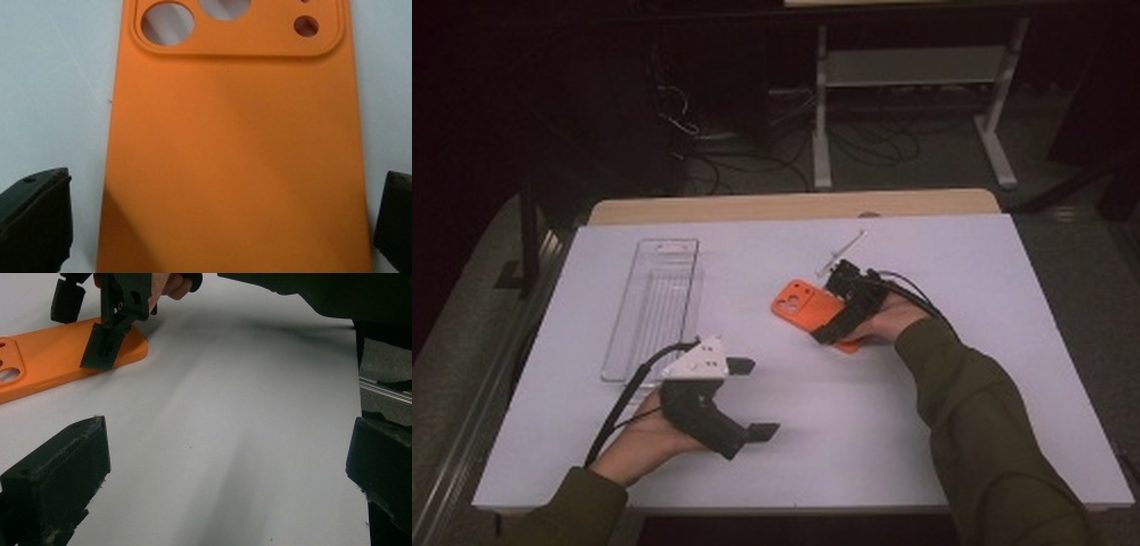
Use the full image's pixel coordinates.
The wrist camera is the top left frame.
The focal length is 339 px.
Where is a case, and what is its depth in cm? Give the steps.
Pixel: (233, 149)
Edges: (108, 156), (361, 156)
Span in the image = 361 − 108 = 253 px
Actual span ≈ 7.3 cm
Depth = focal length × actual span / span in the image = 339 × 7.3 / 253 = 9.8 cm
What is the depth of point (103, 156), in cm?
11.2
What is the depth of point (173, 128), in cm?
10.1
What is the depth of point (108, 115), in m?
0.115
